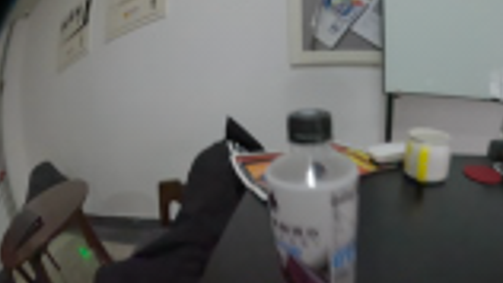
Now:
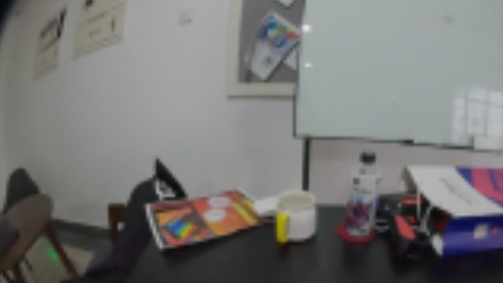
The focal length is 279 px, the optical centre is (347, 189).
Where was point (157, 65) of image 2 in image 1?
[208, 37]
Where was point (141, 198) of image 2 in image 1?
[210, 163]
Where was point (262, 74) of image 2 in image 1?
[329, 42]
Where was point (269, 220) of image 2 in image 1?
[388, 166]
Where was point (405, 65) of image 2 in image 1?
[484, 26]
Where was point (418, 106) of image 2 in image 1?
[499, 66]
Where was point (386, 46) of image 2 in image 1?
[465, 7]
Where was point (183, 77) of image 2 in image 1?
[239, 49]
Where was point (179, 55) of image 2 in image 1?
[234, 26]
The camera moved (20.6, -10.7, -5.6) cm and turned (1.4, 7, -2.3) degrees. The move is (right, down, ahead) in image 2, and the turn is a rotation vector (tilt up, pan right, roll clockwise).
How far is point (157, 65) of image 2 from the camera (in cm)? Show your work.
In image 1: (208, 37)
Lens distortion: too large to triangulate
Estimated depth ≈ 109.5 cm
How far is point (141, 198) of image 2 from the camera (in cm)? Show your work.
In image 1: (210, 163)
Lens distortion: too large to triangulate
Estimated depth ≈ 71.5 cm
